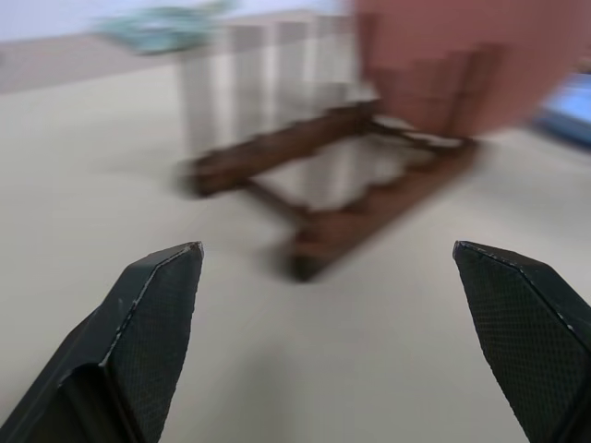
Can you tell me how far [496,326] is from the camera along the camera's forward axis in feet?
0.268

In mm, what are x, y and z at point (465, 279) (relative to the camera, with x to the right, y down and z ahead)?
(45, 15, 96)

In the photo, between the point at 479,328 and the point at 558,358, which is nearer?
the point at 558,358

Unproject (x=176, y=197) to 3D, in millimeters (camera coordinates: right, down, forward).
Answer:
(-75, -15, 231)

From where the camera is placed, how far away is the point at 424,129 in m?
0.291

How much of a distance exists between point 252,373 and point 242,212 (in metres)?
0.114

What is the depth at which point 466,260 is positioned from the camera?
3.75 inches

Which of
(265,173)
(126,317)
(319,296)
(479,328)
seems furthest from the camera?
(265,173)

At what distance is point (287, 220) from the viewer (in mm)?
221

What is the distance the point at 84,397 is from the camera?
0.055 m

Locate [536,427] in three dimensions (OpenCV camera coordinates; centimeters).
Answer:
(4.5, 3.9, 6.7)

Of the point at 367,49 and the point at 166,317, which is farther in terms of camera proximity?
the point at 367,49

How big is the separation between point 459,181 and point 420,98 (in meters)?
0.070

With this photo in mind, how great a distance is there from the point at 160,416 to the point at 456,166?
24.1cm

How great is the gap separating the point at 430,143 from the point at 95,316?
0.916 ft

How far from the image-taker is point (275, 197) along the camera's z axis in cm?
23.9

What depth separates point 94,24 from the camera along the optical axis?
517 mm

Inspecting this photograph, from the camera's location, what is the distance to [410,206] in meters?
0.232

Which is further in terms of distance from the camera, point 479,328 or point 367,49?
point 367,49

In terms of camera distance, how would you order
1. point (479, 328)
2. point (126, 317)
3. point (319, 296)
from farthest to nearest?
point (319, 296)
point (479, 328)
point (126, 317)

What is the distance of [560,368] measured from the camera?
0.062 metres

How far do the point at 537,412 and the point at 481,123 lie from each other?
240 millimetres

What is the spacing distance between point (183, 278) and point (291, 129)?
0.214 meters
